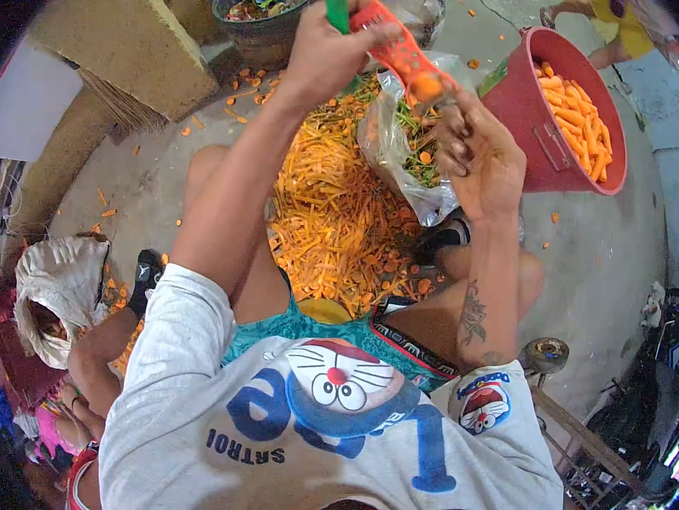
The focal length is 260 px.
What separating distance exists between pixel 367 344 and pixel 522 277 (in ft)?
0.942

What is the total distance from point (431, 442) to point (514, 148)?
29.3cm

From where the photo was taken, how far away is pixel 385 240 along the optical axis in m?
0.834

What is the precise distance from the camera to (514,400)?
0.227m

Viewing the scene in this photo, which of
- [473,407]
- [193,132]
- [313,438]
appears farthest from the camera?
[193,132]

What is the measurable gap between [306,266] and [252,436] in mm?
669

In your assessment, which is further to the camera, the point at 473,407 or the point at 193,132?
the point at 193,132

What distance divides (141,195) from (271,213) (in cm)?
54.7

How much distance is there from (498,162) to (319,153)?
1.946 feet

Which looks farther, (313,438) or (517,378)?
(517,378)

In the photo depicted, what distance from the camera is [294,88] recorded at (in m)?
0.192

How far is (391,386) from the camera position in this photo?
0.270 metres

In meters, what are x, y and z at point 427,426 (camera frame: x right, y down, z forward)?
(0.087, 0.173, 0.211)

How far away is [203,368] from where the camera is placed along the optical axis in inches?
7.17

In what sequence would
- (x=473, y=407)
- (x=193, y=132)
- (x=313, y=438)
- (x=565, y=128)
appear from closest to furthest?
(x=313, y=438) → (x=473, y=407) → (x=565, y=128) → (x=193, y=132)

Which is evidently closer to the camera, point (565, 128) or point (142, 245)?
point (565, 128)

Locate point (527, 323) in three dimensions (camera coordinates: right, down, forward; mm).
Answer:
(875, 316, 956)

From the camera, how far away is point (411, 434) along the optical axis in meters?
0.207

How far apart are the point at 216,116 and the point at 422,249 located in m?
0.852

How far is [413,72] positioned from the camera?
8.12 inches

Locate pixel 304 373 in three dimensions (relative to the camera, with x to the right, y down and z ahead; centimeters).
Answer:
(-3.7, 12.2, 24.8)

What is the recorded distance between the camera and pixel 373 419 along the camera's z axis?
23.1 cm

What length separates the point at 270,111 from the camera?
0.202m
